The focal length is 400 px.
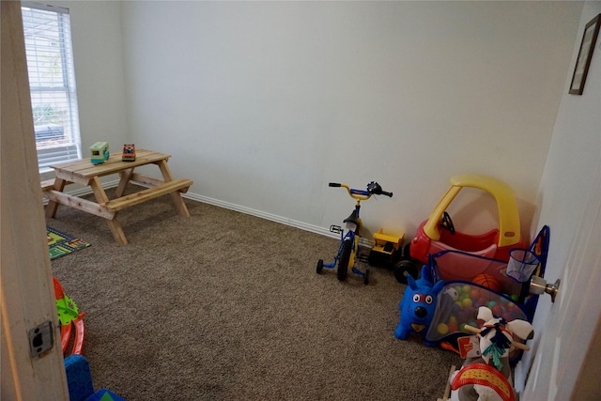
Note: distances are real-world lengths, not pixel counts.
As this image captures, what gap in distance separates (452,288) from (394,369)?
1.61ft

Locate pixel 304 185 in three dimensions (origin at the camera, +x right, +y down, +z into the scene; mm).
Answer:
(36, -127, 3350)

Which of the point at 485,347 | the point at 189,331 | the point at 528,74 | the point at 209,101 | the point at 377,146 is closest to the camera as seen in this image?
the point at 485,347

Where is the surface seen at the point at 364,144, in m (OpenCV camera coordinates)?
(0.49, -0.43, 3.04)

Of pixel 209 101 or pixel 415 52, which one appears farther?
pixel 209 101

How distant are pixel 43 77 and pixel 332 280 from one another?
2950 mm

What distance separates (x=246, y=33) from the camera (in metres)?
3.26

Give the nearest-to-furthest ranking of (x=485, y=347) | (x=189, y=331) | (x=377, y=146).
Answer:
(x=485, y=347)
(x=189, y=331)
(x=377, y=146)

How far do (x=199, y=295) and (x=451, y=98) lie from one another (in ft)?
6.82

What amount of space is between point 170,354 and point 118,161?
1.88m

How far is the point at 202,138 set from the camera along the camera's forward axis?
147 inches

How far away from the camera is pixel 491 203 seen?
2.72 meters

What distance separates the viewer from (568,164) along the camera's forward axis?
5.90 ft

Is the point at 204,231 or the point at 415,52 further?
the point at 204,231

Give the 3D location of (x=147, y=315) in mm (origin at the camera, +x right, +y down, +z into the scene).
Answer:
(-823, 618, 2139)

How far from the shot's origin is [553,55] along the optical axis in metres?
2.37

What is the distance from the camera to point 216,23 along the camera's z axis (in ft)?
11.0

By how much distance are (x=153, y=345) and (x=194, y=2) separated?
2835 millimetres

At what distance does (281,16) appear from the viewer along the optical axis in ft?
10.1

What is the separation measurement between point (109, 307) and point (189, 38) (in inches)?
96.3

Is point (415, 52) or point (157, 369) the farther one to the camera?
point (415, 52)

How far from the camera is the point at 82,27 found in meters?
3.51

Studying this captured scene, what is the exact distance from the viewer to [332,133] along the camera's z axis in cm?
313
